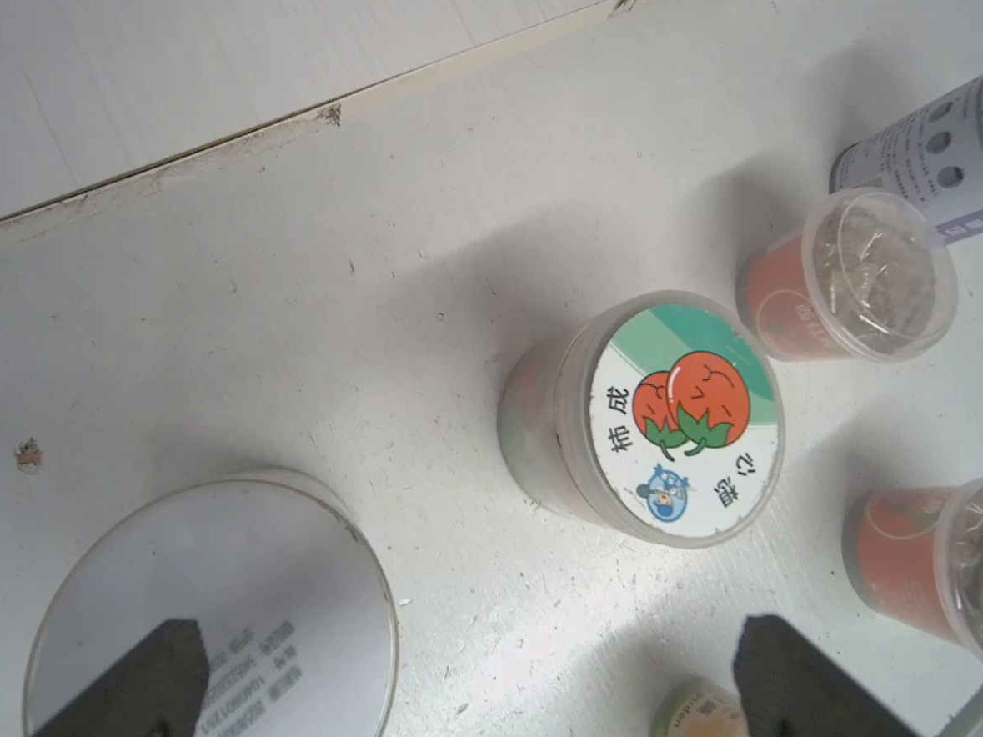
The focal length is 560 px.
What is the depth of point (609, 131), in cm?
31.3
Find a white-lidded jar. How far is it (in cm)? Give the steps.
Pixel: (638, 418)
Edge pixels: (610, 526), (687, 293)
Apparent size = sqrt((687 - 610)^2 + (526 - 293)^2) = 245 px
Physical size: about 8.2 cm
Distance from the camera = focal length * physical size / apparent size = 560 * 8.2 / 245 = 18.7 cm
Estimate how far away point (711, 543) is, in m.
0.19
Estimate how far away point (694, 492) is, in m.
0.19
